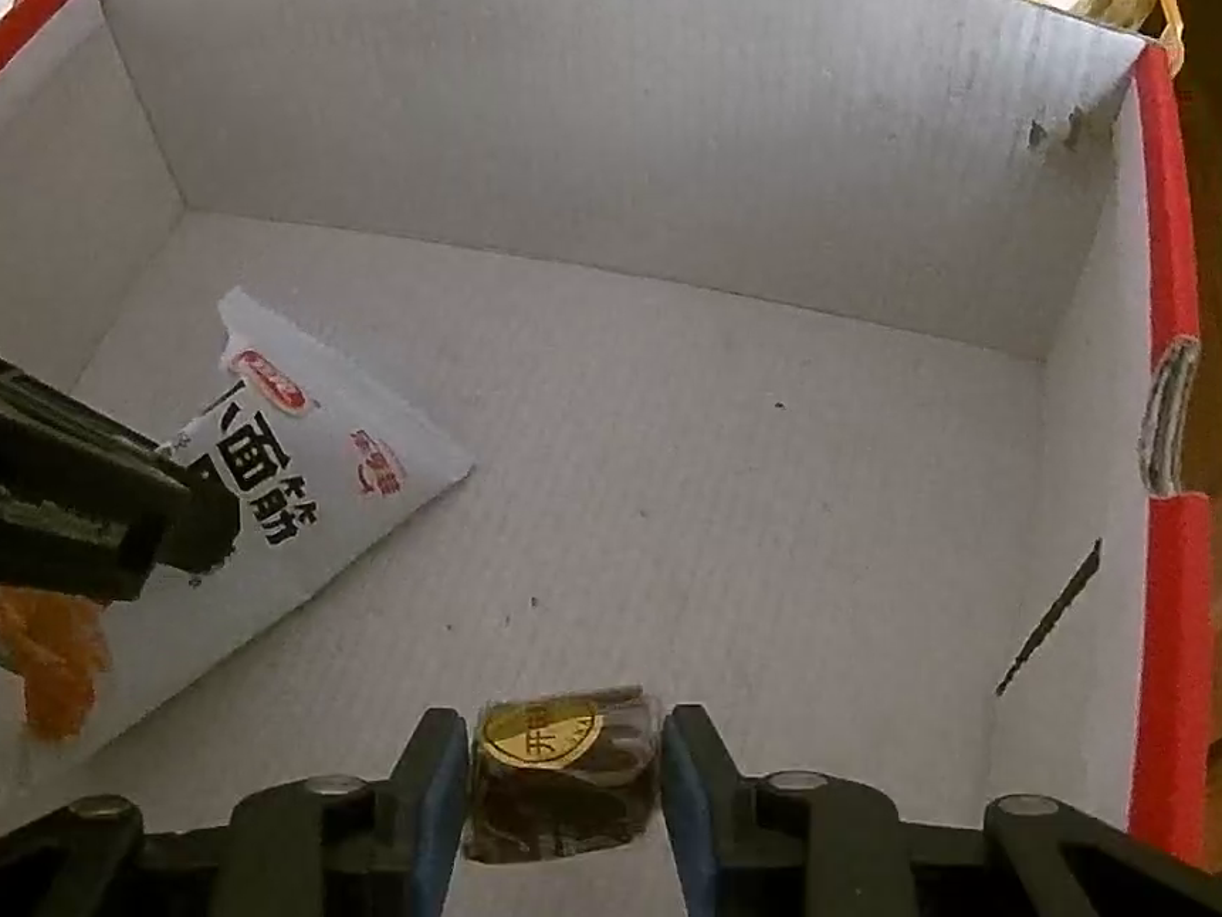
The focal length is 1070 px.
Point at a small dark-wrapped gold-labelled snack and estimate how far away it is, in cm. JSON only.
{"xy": [562, 785], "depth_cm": 14.0}
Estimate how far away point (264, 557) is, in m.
0.234
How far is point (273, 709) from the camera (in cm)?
23.4
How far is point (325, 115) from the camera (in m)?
0.280
